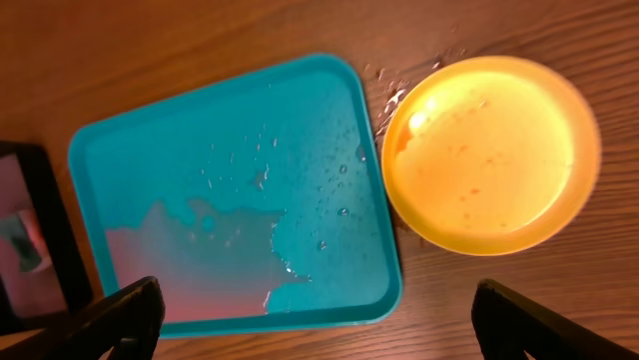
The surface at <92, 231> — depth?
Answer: 451 mm.
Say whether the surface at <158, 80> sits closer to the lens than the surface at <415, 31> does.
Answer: No.
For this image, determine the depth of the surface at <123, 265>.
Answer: 459 mm.
